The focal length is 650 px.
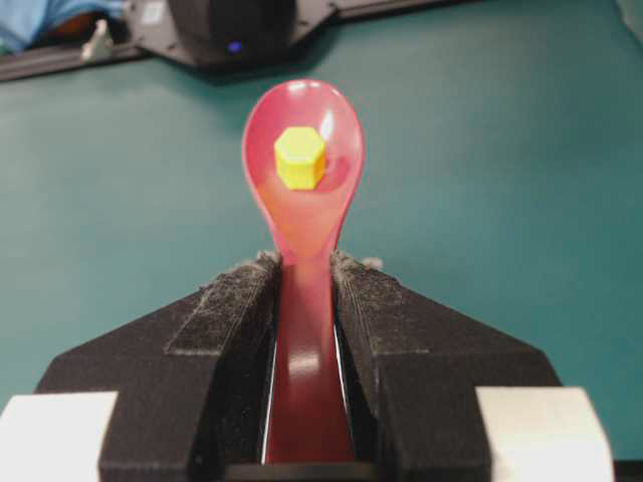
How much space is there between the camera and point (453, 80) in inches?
22.37

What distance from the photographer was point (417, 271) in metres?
0.442

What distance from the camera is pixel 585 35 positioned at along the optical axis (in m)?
0.590

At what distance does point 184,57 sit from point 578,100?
0.342 meters

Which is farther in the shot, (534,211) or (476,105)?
(476,105)

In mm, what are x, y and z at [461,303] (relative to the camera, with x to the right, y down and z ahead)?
(93, 34, 422)

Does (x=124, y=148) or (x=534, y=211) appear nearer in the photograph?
(x=534, y=211)

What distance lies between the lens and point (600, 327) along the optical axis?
15.75 inches

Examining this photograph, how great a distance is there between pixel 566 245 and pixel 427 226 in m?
0.094

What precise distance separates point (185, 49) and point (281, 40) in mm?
89

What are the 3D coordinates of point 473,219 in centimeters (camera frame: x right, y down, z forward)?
(11.2, -2.3, 46.7)

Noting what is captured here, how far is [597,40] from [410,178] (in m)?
0.239

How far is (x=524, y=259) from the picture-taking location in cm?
43.9

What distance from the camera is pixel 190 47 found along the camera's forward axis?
59.7 cm

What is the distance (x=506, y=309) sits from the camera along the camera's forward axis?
41.6 centimetres

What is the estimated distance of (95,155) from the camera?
552 millimetres

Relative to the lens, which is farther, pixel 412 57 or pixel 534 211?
pixel 412 57
